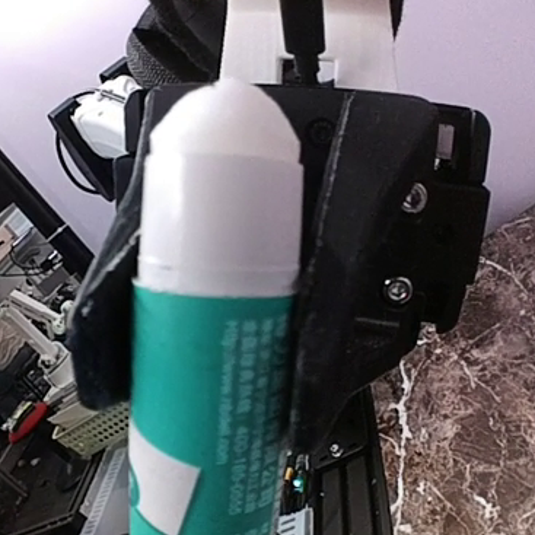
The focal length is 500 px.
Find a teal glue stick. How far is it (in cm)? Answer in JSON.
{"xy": [225, 174], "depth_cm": 5.2}
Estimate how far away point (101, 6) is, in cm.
59.1
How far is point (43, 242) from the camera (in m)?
0.935
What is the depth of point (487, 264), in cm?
55.3
